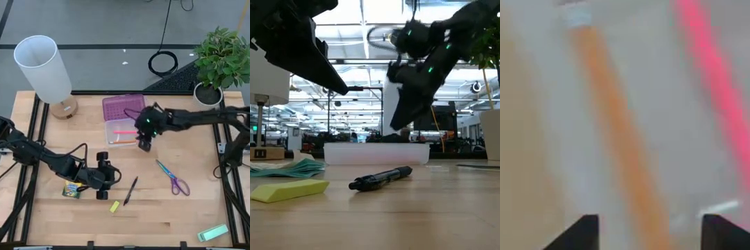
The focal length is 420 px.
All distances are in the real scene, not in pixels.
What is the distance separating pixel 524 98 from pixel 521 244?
0.072 m

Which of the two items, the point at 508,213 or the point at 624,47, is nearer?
the point at 508,213

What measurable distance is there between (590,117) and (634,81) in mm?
28

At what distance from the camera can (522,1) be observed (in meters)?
0.231

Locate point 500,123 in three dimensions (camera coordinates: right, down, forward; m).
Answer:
(-0.062, -0.001, 0.208)

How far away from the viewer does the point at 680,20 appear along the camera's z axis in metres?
0.214

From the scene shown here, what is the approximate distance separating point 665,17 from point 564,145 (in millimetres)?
81

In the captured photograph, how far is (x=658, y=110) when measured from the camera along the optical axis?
20.0 cm

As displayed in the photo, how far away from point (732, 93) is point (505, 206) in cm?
11.7

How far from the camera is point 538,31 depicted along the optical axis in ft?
0.732

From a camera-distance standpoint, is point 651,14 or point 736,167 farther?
point 651,14

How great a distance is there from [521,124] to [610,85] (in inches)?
1.86

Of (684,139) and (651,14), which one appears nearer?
(684,139)

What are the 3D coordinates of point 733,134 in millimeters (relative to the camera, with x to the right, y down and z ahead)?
(48, 5, 191)

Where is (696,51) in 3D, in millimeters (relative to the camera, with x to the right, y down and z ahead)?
(34, -35, 208)

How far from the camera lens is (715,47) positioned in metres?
0.207

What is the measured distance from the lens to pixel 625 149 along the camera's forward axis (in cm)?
19.5

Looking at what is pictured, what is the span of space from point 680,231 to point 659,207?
0.044ft

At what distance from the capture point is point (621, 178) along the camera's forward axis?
7.53 inches

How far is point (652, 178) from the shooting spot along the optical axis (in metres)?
0.189

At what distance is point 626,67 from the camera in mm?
209
